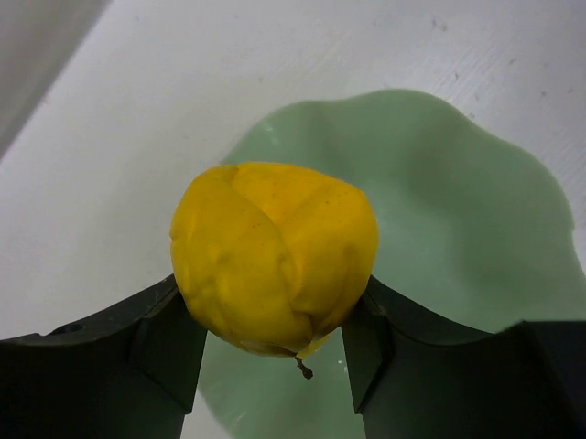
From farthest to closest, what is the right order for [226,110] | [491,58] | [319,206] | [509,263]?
[226,110]
[491,58]
[509,263]
[319,206]

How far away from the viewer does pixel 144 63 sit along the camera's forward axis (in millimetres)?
305

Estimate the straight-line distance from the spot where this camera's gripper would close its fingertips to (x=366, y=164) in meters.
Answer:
0.11

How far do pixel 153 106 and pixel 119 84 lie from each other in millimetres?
42

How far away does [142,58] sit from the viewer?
0.31 m

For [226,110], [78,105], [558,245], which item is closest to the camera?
[558,245]

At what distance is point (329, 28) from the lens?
0.877ft

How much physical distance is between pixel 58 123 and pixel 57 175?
0.159 feet

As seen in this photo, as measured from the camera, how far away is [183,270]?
3.82 inches

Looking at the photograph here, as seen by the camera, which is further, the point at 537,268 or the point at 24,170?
the point at 24,170

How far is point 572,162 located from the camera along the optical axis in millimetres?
228

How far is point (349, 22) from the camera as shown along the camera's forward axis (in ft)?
0.87

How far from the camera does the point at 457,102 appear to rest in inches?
9.65

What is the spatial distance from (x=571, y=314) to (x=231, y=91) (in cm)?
26.4

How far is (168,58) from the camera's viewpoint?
0.984 ft

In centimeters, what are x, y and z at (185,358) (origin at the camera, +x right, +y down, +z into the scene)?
(-3.1, 4.1, 10.8)

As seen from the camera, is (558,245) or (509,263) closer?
(558,245)

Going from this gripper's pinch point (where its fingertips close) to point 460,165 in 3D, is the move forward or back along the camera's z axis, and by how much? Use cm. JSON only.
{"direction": "forward", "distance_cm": 5.3}

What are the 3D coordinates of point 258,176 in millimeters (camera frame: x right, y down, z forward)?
(-8, -14, 103)

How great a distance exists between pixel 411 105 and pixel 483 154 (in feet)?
0.15

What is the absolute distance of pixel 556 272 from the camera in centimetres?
17.9

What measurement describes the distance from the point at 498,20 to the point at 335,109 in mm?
145

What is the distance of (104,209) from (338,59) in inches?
9.11

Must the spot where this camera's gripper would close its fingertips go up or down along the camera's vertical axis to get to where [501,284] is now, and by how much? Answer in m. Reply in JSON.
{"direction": "down", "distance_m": 0.019}

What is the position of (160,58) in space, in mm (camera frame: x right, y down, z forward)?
(-107, -142, 301)

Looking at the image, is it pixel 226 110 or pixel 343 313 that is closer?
pixel 343 313

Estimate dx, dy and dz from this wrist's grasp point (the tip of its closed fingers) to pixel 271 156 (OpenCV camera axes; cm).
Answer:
(-0.4, -5.8, 6.7)
